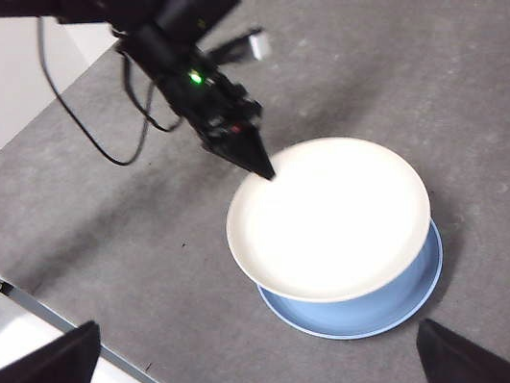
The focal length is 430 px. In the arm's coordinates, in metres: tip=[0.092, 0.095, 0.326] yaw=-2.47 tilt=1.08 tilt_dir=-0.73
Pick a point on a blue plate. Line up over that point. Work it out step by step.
Blue plate: pixel (385, 312)
Going straight down, the gripper lands: below the image
Offset right in the image ≈ 0.039 m
Offset up in the image ≈ 0.155 m
Image right, in the arm's axes = (cos(yaw), sin(yaw)) = (cos(-2.47), sin(-2.47)) = (-0.783, -0.622)
Image up, in the arm's axes = (-sin(yaw), cos(yaw)) = (0.622, -0.783)
Move = offset right × image right + offset up × image up = 0.039 × (-0.783, -0.622) + 0.155 × (0.622, -0.783) = (0.066, -0.146) m
New position = tip + move = (0.092, 0.095) + (0.066, -0.146) = (0.158, -0.051) m
Length of the move = √(0.066² + (-0.146)²) = 0.160 m
Already lined up (within 0.02 m)? 0.160 ≥ 0.02, so no
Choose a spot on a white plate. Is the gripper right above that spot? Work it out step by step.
White plate: pixel (327, 217)
Going straight down, the gripper lands: below the image
Offset right in the image ≈ 0.000 m
Offset up in the image ≈ 0.233 m
Image right, in the arm's axes = (cos(yaw), sin(yaw)) = (cos(-2.47), sin(-2.47)) = (-0.783, -0.622)
Image up, in the arm's axes = (-sin(yaw), cos(yaw)) = (0.622, -0.783)
Move = offset right × image right + offset up × image up = 0.000 × (-0.783, -0.622) + 0.233 × (0.622, -0.783) = (0.145, -0.182) m
New position = tip + move = (0.092, 0.095) + (0.145, -0.182) = (0.237, -0.087) m
Length of the move = √(0.145² + (-0.182)²) = 0.233 m
Lined up (within 0.02 m)? 0.233 ≥ 0.02, so no
